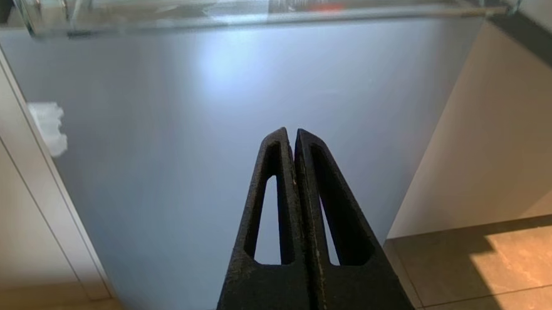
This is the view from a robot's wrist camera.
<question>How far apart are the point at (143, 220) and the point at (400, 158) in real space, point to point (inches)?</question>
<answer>18.5 in</answer>
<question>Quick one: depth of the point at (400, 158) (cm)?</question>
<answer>74.2 cm</answer>
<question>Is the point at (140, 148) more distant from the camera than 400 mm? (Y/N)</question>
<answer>Y</answer>
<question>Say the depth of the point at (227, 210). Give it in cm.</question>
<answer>73.8 cm</answer>
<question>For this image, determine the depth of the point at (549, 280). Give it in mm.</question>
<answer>1150 mm</answer>
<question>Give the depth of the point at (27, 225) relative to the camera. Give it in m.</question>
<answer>0.779 m</answer>
